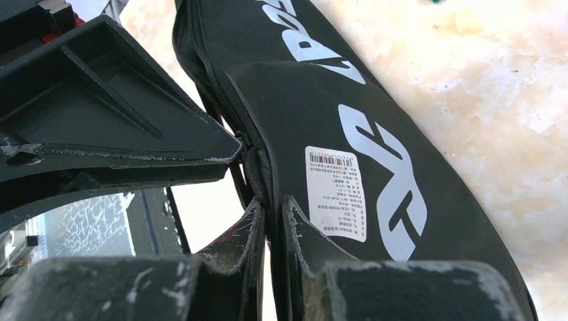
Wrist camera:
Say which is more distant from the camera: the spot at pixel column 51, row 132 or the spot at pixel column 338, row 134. the spot at pixel column 338, row 134
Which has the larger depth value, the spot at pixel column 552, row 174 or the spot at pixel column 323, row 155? the spot at pixel column 552, row 174
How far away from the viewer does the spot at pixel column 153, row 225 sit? about 50.2 centimetres
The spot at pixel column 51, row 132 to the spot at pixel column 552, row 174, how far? about 33.3 centimetres
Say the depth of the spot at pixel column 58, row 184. about 12.9 centimetres
